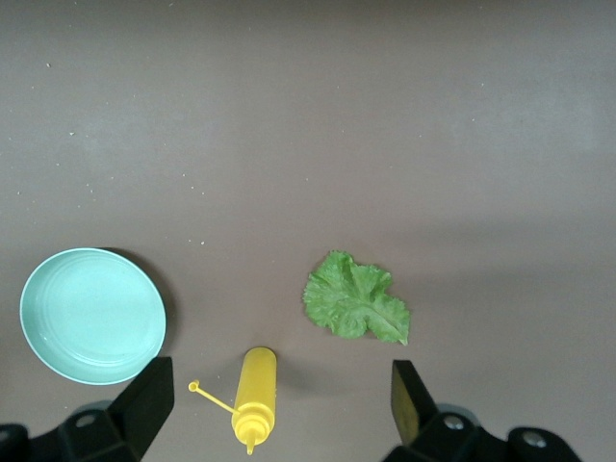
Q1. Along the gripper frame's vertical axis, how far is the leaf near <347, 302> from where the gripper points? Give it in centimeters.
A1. 8.0 centimeters down.

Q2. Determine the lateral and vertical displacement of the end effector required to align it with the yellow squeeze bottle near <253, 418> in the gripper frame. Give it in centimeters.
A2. 4.9 centimeters to the left, then 16.7 centimeters down.

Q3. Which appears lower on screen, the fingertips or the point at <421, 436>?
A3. The point at <421, 436>.

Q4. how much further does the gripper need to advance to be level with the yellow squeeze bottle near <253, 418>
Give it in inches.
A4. Approx. 8.6 inches.

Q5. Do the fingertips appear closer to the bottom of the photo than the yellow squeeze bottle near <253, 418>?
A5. No.

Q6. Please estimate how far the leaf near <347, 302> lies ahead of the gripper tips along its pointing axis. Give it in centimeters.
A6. Approx. 35.1 centimeters.

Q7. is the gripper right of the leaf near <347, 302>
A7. No.

